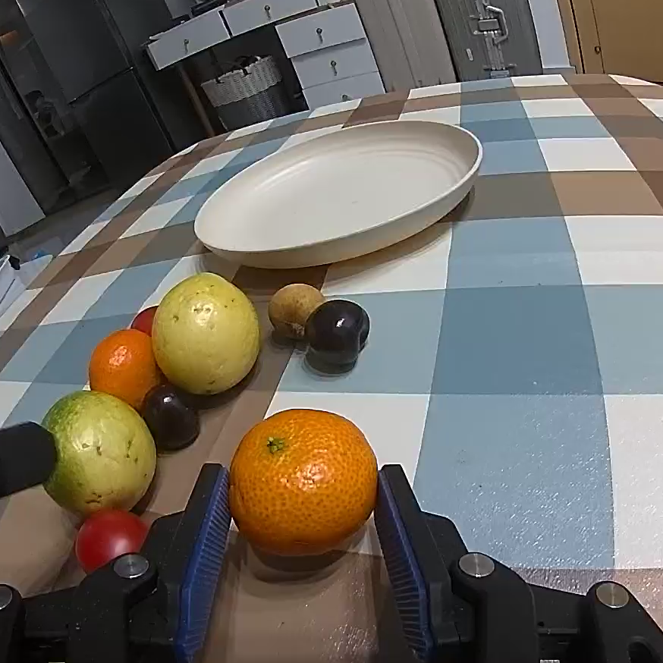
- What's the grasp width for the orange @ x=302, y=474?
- That'd be about 4 centimetres.
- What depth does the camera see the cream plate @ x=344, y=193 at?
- Depth: 31 centimetres.
